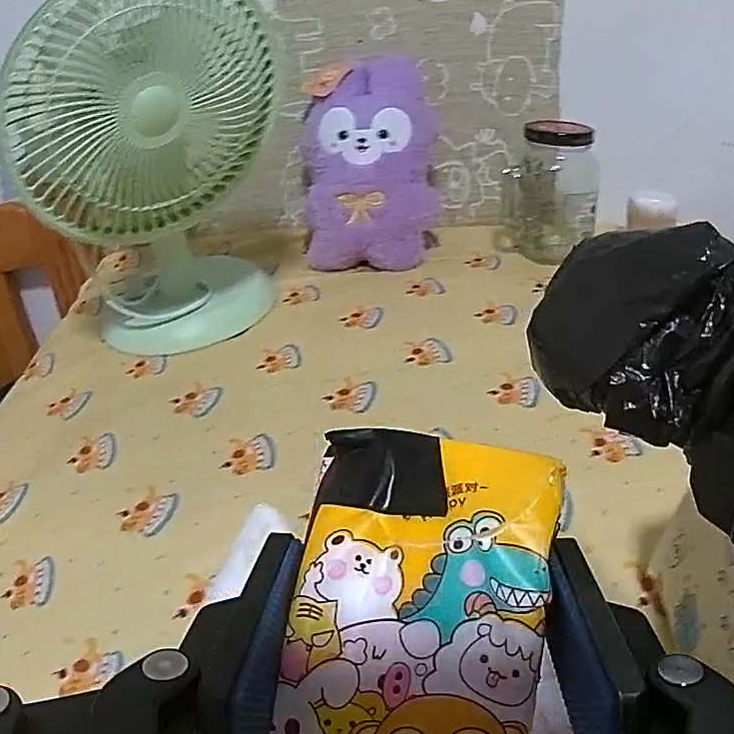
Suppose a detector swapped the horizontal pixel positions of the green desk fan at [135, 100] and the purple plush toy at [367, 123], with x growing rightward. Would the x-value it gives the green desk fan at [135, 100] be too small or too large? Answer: Too large.
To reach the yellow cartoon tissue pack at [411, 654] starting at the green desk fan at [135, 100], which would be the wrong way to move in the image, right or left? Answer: Left.
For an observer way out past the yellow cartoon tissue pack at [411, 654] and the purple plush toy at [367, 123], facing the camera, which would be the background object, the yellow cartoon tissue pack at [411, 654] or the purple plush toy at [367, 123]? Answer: The yellow cartoon tissue pack.
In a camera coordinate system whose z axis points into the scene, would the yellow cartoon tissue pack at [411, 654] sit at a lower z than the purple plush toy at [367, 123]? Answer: Yes.
